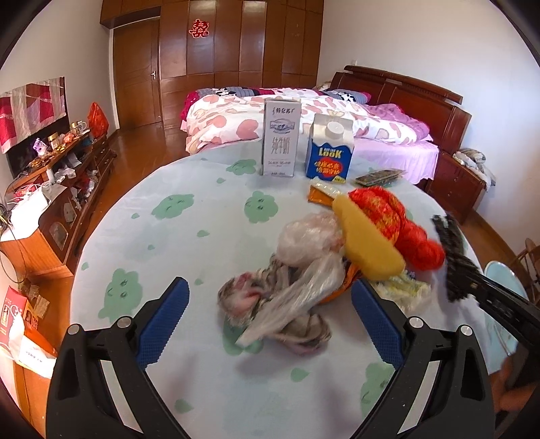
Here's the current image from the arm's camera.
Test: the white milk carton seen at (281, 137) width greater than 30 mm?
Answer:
yep
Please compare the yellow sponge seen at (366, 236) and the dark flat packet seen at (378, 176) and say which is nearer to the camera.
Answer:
yellow sponge
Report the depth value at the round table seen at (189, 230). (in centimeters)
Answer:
23.3
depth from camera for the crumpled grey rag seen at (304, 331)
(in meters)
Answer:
0.137
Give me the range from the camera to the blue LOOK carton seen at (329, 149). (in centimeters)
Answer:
31.5
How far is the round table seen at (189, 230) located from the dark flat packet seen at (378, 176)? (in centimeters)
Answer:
33.0
